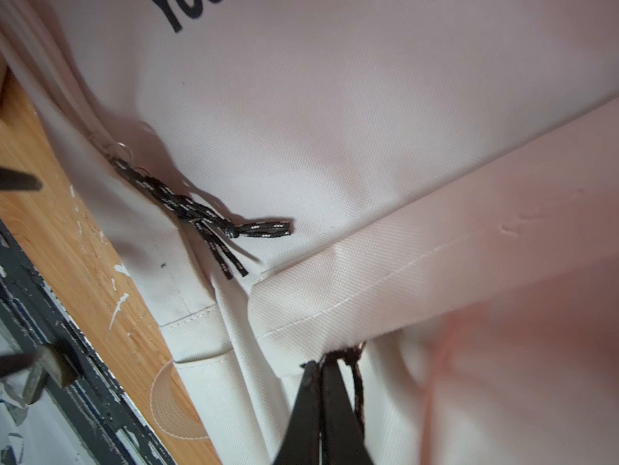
is the point at [32, 319] behind the point at [317, 92] depth-wise
Return a boolean.
=> true
what is distance of the point at [261, 247] to the camera
[metres] Number only.
=> 0.132
If you stretched a string from the point at [399, 49] straight to the point at [481, 56], how long would it be? [metres] Number only.
=> 0.028
Determine the distance from the point at [32, 319] to the point at [219, 202]. [metres] Number only.
=> 0.346
Tell me how far into the scene the point at [204, 154] sits, measured from the camera. [metres] Number only.
=> 0.128
What's the as-the-crow-flies distance from the point at [204, 154] to the point at [317, 92]? [metres] Number only.
=> 0.062
